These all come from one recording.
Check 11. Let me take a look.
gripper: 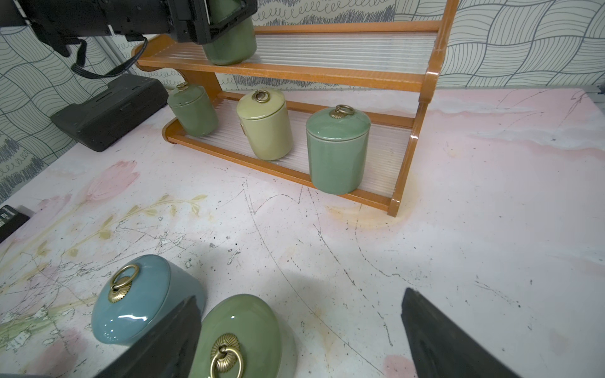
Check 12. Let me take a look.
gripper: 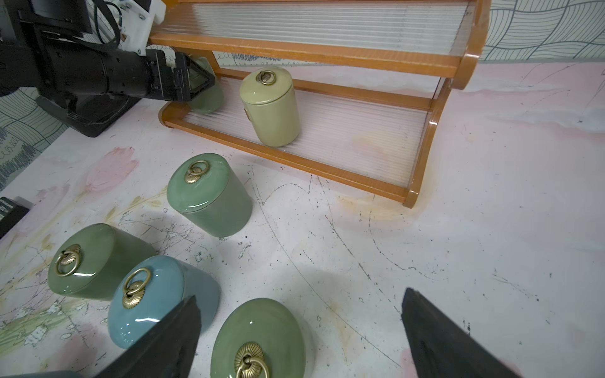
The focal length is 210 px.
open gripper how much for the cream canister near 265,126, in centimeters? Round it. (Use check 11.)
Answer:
I'd estimate 8 centimetres.
